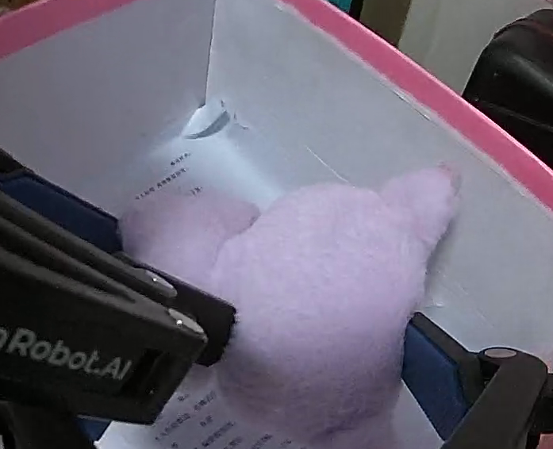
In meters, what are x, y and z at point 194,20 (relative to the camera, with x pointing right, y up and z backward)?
(-0.035, 0.087, -0.240)

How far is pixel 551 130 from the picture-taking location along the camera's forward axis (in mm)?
650

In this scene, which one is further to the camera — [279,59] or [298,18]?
[279,59]

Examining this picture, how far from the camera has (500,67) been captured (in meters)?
0.665

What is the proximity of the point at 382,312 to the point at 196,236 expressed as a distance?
0.048 meters

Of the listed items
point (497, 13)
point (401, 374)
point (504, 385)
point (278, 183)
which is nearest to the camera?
point (504, 385)

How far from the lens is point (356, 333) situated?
0.436 ft

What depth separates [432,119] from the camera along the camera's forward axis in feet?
0.614

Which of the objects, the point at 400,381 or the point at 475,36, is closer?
the point at 400,381

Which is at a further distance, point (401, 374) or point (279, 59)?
point (279, 59)

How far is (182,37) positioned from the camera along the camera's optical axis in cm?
24.2

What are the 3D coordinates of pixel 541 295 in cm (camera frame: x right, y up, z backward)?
(9.0, -2.5, -18.6)

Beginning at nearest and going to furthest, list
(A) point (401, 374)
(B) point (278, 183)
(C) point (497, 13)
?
(A) point (401, 374) → (B) point (278, 183) → (C) point (497, 13)

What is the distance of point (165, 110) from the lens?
0.271m

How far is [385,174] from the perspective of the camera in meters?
0.219

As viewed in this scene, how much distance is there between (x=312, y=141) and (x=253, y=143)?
4.5 centimetres

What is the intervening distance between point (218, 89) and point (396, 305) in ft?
0.563

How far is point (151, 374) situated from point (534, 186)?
0.436ft

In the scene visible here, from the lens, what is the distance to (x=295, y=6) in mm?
210

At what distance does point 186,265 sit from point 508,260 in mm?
112

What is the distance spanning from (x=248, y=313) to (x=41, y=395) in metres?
0.067

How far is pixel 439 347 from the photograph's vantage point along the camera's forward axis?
12.0 cm

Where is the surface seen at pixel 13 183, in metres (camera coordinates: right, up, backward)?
(-0.071, 0.011, -0.149)
